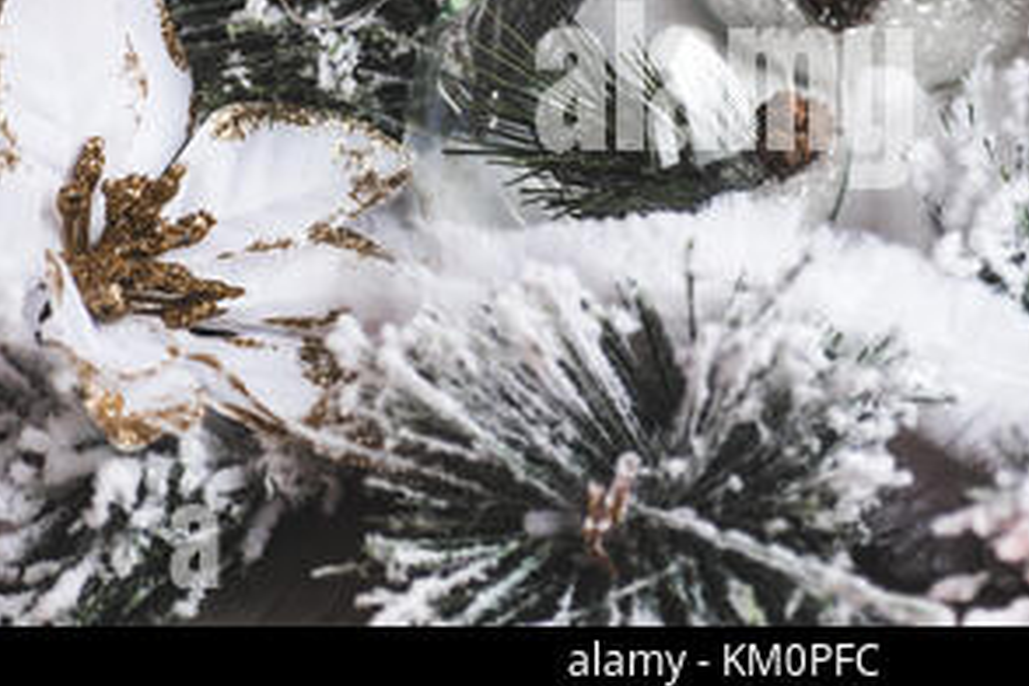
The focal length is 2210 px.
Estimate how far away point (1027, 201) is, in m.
0.39
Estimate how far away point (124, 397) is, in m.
0.36
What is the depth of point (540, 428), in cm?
36.8
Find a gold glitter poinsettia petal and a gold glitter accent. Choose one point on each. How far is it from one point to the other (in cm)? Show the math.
Gold glitter poinsettia petal: pixel (68, 50), depth ≈ 39.9 cm
Gold glitter accent: pixel (134, 246), depth ≈ 39.1 cm
Difference in the image plane ≈ 3.8 cm
Depth difference = 39.9 - 39.1 = 0.8 cm
Total distance = √(difference in the image plane² + depth difference²) = √(3.8² + 0.8²) = 3.9 cm
